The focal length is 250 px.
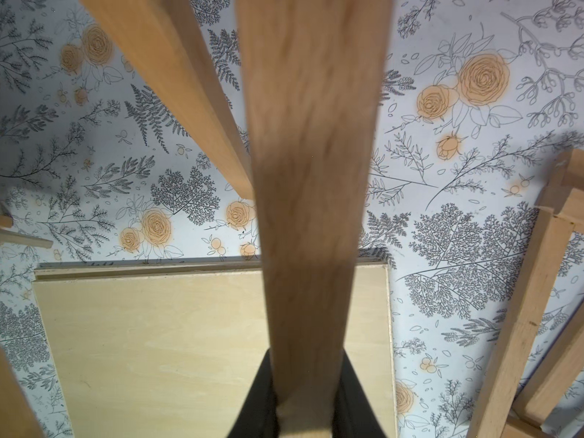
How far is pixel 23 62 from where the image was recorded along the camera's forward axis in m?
0.310

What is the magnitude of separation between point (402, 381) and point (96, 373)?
387 millimetres

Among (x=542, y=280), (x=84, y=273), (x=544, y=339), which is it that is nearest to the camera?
(x=542, y=280)

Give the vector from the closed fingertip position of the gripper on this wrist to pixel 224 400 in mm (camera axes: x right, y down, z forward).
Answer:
(-85, 151, 201)

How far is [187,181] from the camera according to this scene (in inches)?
11.13

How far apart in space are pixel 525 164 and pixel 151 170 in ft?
1.235

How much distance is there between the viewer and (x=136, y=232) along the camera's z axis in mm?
309

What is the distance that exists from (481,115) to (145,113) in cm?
33.9

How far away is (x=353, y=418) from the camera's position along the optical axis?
0.206ft

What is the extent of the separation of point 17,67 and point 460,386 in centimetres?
60.9

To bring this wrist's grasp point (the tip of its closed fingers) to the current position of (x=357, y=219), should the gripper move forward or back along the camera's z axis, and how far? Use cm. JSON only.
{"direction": "back", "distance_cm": 4.4}

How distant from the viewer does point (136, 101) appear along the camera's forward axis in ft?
0.928

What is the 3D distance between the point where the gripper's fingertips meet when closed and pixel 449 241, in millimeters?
200

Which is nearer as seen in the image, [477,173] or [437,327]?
[477,173]

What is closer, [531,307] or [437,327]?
[531,307]

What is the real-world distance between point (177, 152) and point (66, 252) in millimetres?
211

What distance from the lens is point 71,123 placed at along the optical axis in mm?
307

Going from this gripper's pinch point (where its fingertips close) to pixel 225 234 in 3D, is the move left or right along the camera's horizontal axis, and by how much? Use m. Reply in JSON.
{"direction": "left", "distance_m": 0.080}

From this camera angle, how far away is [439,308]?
9.39 inches

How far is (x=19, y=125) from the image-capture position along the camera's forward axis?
1.065ft

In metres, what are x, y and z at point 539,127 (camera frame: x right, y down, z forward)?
(0.211, -0.072, 0.199)

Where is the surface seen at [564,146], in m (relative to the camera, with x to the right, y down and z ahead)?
(0.230, -0.057, 0.196)

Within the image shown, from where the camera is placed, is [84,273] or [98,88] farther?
[84,273]

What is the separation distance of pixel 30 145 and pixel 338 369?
447 mm

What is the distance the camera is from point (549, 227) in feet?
0.614

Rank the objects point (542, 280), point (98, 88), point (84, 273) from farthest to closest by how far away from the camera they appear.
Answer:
point (84, 273), point (98, 88), point (542, 280)

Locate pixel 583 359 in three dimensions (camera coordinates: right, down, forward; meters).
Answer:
(0.255, 0.115, 0.201)
